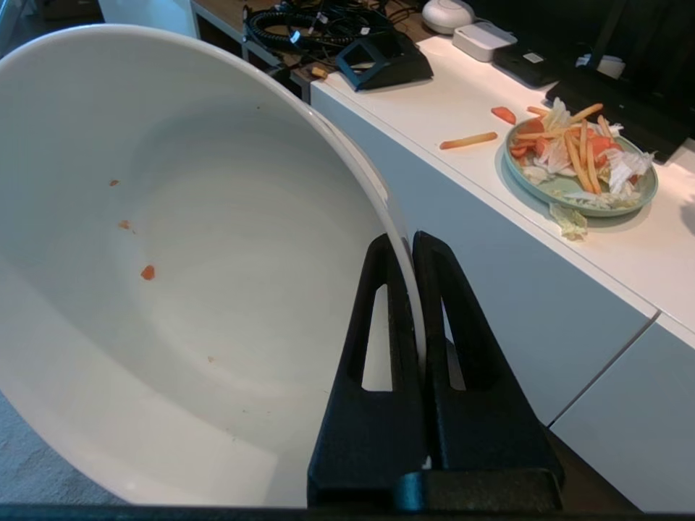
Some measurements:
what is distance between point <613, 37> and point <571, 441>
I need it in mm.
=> The distance separating point <613, 37> and point <571, 441> is roughly 638 mm.
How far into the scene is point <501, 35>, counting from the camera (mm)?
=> The distance from the camera to point <501, 35> is 834 mm.
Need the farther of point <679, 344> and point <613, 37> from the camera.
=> Of point <679, 344> and point <613, 37>, the more distant from the viewpoint is point <613, 37>.
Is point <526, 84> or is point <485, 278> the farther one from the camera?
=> Of point <526, 84> and point <485, 278>, the camera is farther from point <526, 84>.
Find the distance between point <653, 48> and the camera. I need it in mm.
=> The distance from the camera to point <653, 48> is 687 mm.
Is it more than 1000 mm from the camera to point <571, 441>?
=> No.
